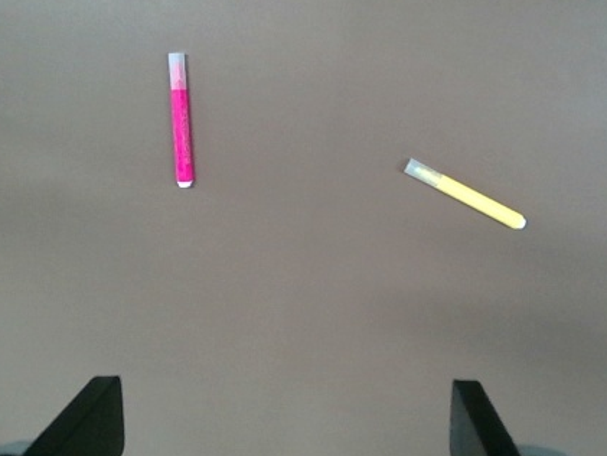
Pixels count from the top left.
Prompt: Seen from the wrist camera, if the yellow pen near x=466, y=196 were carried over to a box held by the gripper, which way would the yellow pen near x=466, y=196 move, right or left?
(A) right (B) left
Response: (B) left

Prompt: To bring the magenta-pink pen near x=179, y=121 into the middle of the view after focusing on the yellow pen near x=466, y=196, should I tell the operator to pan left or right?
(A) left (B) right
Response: (A) left

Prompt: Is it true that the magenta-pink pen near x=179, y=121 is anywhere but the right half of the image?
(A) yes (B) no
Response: (A) yes

